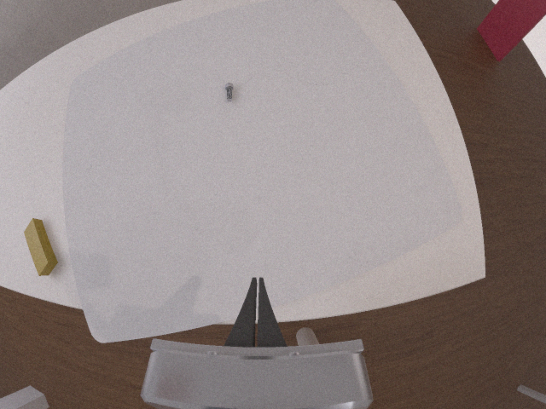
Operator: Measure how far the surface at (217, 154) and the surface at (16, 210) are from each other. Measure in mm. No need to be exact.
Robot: 384
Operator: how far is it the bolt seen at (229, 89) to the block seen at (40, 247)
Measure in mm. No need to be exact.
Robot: 326
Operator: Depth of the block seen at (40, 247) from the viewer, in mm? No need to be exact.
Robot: 208
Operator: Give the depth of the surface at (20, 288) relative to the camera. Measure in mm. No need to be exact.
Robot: 214
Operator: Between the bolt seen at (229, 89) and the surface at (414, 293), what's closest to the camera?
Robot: surface at (414, 293)
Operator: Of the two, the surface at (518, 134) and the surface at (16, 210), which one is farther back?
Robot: surface at (518, 134)
